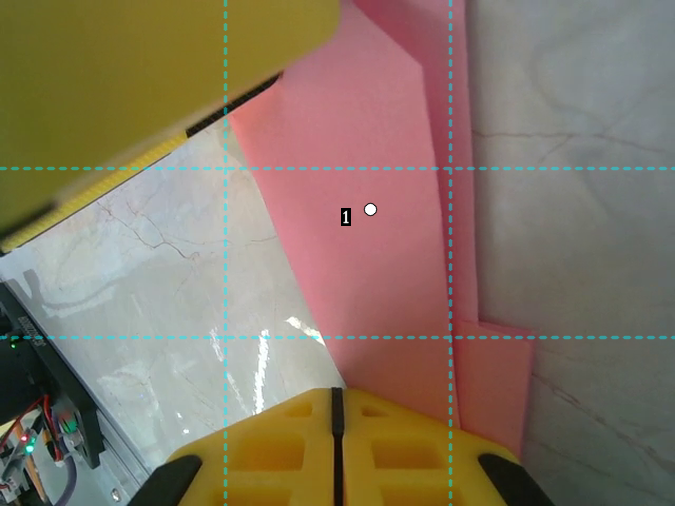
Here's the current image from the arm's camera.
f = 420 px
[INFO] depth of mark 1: 7.2 centimeters.
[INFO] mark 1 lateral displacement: Right: 0.5 centimeters.
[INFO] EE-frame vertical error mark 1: Up: 4.7 centimeters.
